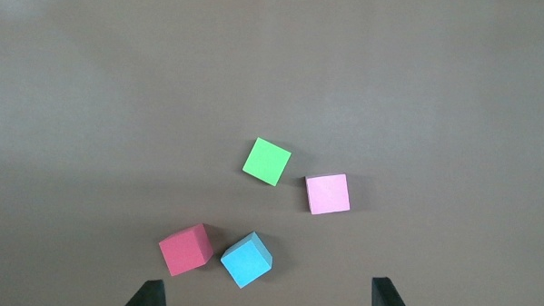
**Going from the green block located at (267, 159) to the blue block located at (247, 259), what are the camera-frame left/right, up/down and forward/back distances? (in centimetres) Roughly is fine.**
3 centimeters to the left, 16 centimeters down and 0 centimeters forward

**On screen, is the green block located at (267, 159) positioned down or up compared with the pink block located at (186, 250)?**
up

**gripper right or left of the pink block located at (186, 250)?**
right

